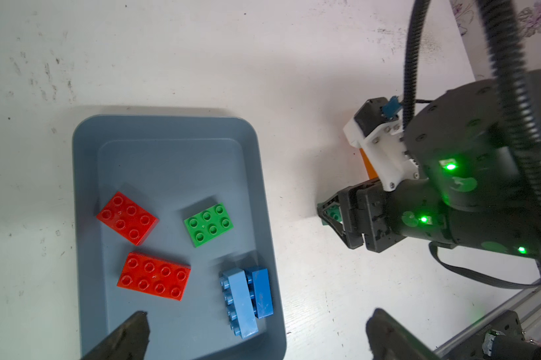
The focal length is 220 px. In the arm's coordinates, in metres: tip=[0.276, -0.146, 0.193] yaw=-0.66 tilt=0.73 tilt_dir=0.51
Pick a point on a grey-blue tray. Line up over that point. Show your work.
Grey-blue tray: pixel (83, 205)
Going straight down, the gripper lands at: (210, 270)
Gap right in the image ≈ -0.123 m
Gap up in the image ≈ 0.064 m
Image right, in the arm's axes = (cos(yaw), sin(yaw)) = (cos(-0.66), sin(-0.66)) = (0.790, -0.613)
Image up, in the arm's axes = (-sin(yaw), cos(yaw)) = (0.613, 0.790)
Move = gap right · image right + gap up · image up = -0.123 · (0.790, -0.613) + 0.064 · (0.613, 0.790) = (-0.058, 0.126) m
Goal = tip + move = (0.276, -0.146) + (-0.058, 0.126) = (0.218, -0.020) m
Distance to move = √((-0.058)² + 0.126²) = 0.139 m
Lined up before the move (within 0.02 m)? 0.139 ≥ 0.02, so no
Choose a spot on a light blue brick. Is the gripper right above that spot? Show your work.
Light blue brick: pixel (238, 304)
Going straight down, the gripper lands at: (210, 270)
Gap right in the image ≈ 0.028 m
Gap up in the image ≈ -0.031 m
Image right, in the arm's axes = (cos(yaw), sin(yaw)) = (cos(-0.66), sin(-0.66)) = (0.790, -0.613)
Image up, in the arm's axes = (-sin(yaw), cos(yaw)) = (0.613, 0.790)
Move = gap right · image right + gap up · image up = 0.028 · (0.790, -0.613) + (-0.031) · (0.613, 0.790) = (0.003, -0.042) m
Goal = tip + move = (0.276, -0.146) + (0.003, -0.042) = (0.279, -0.188) m
Distance to move = √(0.003² + (-0.042)²) = 0.042 m
Lined up (within 0.02 m)? 0.042 ≥ 0.02, so no
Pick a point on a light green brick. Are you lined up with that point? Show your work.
Light green brick: pixel (208, 224)
Going straight down, the gripper lands at: (210, 270)
Gap right in the image ≈ -0.005 m
Gap up in the image ≈ 0.049 m
Image right, in the arm's axes = (cos(yaw), sin(yaw)) = (cos(-0.66), sin(-0.66)) = (0.790, -0.613)
Image up, in the arm's axes = (-sin(yaw), cos(yaw)) = (0.613, 0.790)
Move = gap right · image right + gap up · image up = -0.005 · (0.790, -0.613) + 0.049 · (0.613, 0.790) = (0.026, 0.042) m
Goal = tip + move = (0.276, -0.146) + (0.026, 0.042) = (0.302, -0.104) m
Distance to move = √(0.026² + 0.042²) = 0.049 m
Lined up (within 0.02 m)? 0.049 ≥ 0.02, so no
